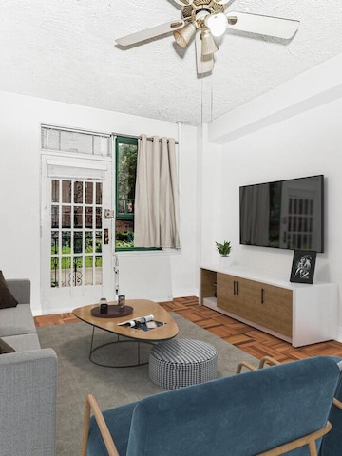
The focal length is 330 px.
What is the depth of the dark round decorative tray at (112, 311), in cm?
298.8
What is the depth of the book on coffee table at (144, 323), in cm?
269.9
